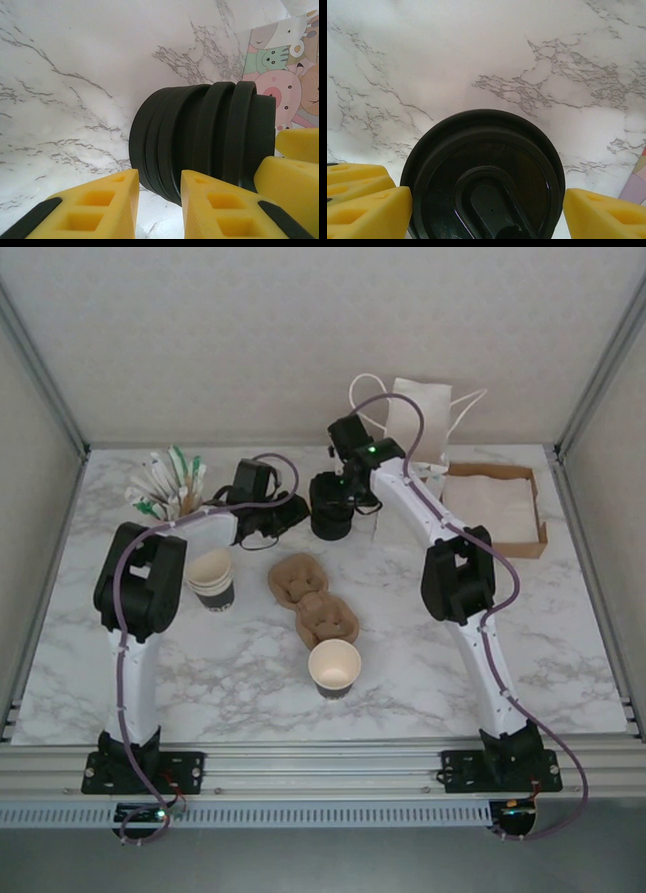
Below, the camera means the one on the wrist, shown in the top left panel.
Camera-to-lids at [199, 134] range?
100 millimetres
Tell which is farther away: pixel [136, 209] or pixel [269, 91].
pixel [269, 91]
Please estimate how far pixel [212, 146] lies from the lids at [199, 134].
9 millimetres
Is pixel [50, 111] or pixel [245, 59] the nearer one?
pixel [50, 111]
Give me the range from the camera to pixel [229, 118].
99 millimetres
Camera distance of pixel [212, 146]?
97 millimetres
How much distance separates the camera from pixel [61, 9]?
104 millimetres
